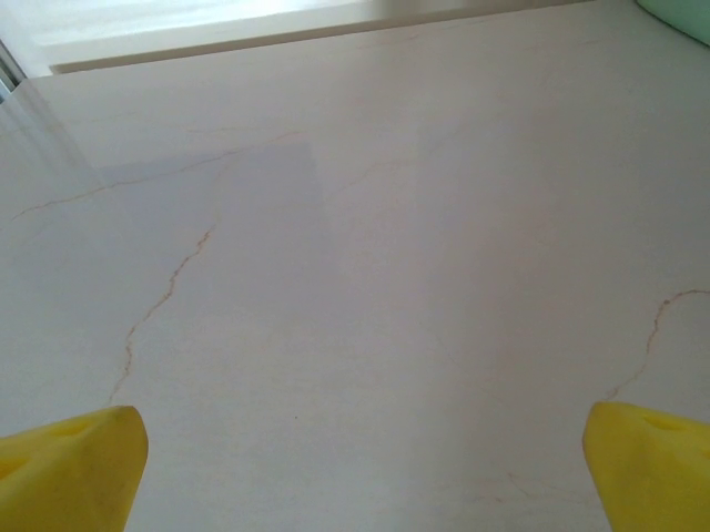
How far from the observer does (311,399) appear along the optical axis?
0.165 meters

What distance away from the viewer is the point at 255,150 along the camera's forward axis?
10.91 inches

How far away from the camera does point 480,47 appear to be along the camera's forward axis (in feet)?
1.090

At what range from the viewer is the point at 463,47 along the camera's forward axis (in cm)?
33.6

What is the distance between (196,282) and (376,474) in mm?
123

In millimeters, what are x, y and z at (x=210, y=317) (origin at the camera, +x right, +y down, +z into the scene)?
(-65, 23, 196)

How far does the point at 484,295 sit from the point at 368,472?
86 mm

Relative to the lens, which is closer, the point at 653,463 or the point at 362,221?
the point at 653,463

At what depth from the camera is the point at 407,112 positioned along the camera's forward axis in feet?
0.935

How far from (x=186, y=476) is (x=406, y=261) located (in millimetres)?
124

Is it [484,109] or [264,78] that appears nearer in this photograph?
[484,109]

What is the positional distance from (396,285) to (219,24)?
13.15 inches

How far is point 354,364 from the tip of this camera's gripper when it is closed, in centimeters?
7.9

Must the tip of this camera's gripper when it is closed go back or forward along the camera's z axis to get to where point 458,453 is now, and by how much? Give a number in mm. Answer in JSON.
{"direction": "forward", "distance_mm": 53}

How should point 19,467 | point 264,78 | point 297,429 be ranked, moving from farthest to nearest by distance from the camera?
1. point 264,78
2. point 297,429
3. point 19,467

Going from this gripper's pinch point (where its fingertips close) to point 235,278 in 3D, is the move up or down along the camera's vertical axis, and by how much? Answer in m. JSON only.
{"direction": "up", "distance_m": 0.028}

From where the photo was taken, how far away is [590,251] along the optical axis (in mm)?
195

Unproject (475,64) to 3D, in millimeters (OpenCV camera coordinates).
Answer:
(87, -146, 316)

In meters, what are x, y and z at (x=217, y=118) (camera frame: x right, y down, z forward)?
(-0.098, -0.105, 0.308)

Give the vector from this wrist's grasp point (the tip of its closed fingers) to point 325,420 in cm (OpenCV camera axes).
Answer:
(-1.3, 2.2, 6.6)

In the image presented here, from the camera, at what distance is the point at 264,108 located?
12.20 inches

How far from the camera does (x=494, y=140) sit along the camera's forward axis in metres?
0.256

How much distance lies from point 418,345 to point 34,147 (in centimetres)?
31.3

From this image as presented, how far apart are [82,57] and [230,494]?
440mm

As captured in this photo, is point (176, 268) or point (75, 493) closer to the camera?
point (75, 493)

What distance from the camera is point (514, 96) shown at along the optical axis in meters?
0.283

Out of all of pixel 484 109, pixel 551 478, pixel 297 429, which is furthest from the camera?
pixel 484 109
